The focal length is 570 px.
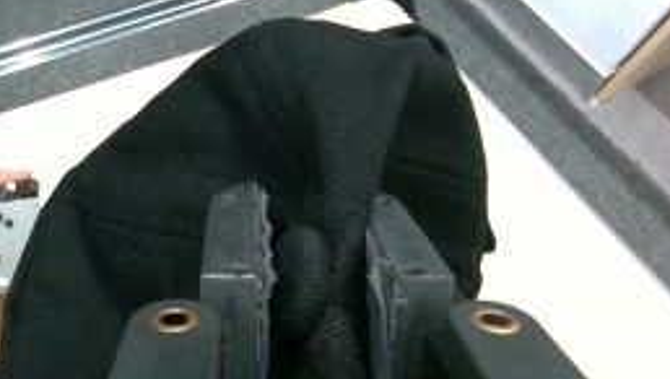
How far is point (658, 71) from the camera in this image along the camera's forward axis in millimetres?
1663

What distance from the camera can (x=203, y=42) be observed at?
4.538ft

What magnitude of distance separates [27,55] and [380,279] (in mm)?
1373

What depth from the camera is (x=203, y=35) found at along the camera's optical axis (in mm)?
1398

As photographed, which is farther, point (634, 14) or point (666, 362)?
point (634, 14)

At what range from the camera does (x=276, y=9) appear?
150.4 centimetres

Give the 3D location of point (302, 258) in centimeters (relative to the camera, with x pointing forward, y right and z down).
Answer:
(9.3, -0.6, 1.1)

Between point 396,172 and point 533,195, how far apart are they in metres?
0.408

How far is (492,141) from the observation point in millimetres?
562

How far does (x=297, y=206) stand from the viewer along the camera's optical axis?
119 mm

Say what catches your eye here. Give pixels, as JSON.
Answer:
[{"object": "bunched black hat", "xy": [312, 105]}]

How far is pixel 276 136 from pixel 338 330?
6.2cm

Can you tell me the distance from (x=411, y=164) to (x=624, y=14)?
1.452m

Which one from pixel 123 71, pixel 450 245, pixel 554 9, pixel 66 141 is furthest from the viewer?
pixel 554 9

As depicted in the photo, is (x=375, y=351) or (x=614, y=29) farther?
(x=614, y=29)

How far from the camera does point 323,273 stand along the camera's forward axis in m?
0.092

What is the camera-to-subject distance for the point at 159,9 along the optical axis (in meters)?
1.379

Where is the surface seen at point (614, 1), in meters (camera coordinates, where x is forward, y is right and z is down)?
(1.410, 0.635, -0.435)
